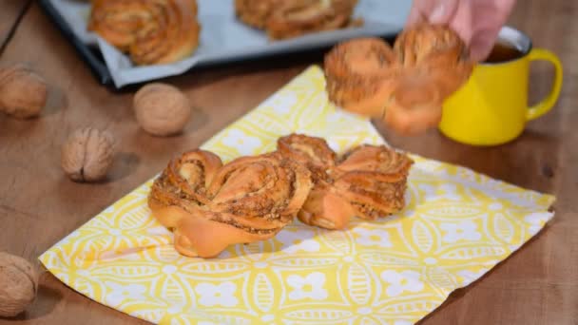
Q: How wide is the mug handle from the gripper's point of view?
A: 29 mm
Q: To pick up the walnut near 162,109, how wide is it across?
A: 37 mm
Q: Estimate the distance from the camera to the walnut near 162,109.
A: 871 mm
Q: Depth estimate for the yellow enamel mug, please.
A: 864 mm
